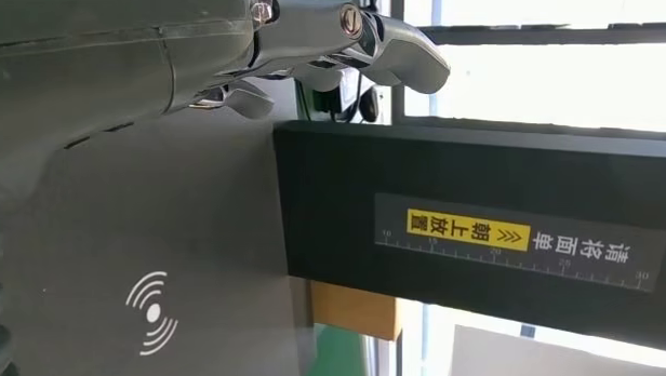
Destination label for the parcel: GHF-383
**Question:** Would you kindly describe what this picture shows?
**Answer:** A grey robotic hand reaches over a grey surface with a white wireless-style symbol, beside a black panel bearing a ruler scale and a yellow label with Chinese text, with bright windows in the background.

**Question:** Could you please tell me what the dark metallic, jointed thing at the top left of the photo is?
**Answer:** A robotic hand

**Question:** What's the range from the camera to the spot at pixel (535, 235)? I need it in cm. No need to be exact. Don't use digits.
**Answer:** Thirty-four centimetres

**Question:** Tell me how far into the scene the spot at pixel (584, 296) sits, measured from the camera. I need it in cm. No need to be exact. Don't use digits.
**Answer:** Thirty-four centimetres

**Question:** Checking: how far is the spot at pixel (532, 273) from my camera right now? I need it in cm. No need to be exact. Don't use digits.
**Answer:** Thirty-six centimetres

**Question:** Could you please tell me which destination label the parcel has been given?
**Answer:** GHF-383

